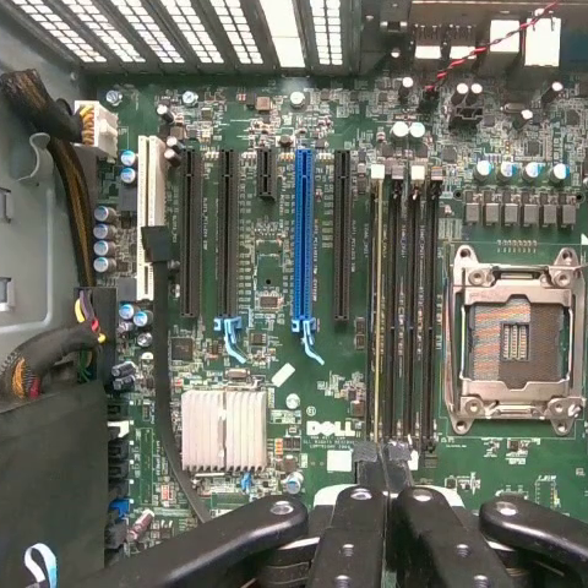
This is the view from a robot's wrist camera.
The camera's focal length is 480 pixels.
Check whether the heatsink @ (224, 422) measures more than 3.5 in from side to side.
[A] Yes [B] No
[B]
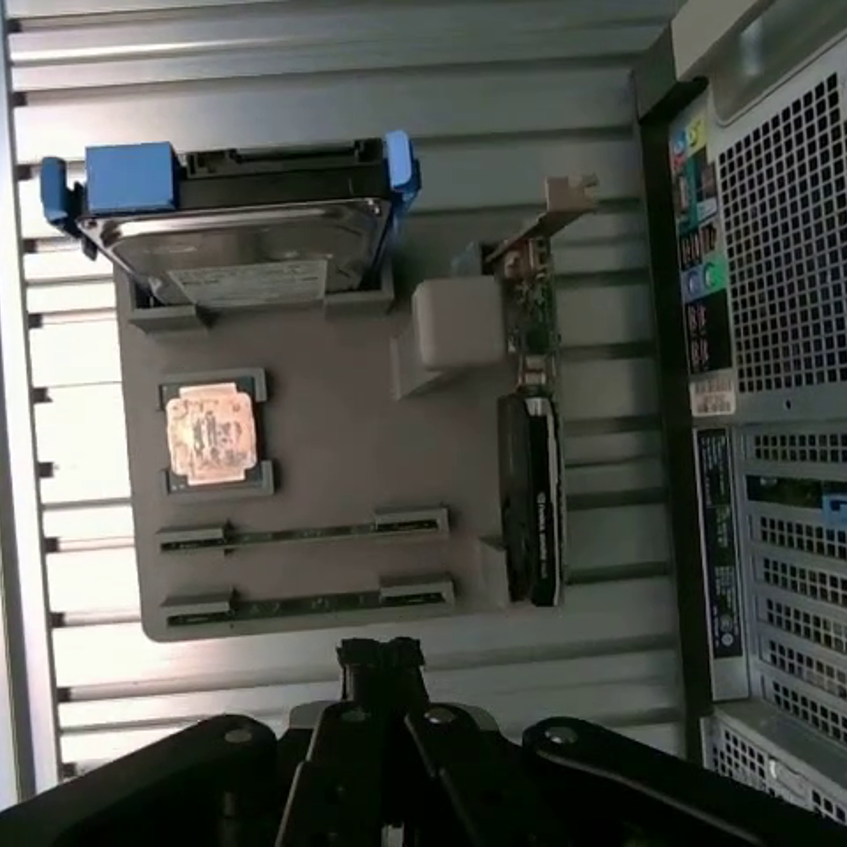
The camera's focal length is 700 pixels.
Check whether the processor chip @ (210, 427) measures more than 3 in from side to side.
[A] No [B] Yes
[A]
